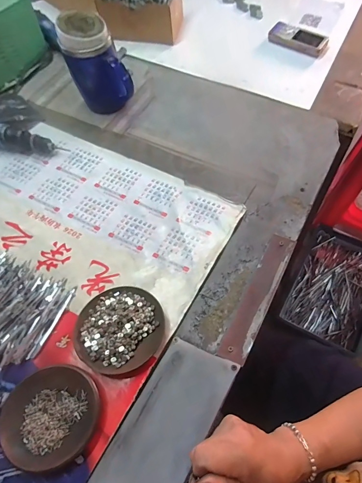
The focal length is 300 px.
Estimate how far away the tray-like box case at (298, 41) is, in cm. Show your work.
Edge pixels: (270, 30), (325, 49)
True size ≈ 12.9 cm
Size in the image = √((325 - 270)² + (49 - 30)²) = 58 px
Distance from the camera = focal length × true size / size in the image = 300 × 12.9 / 58 = 66.7 cm
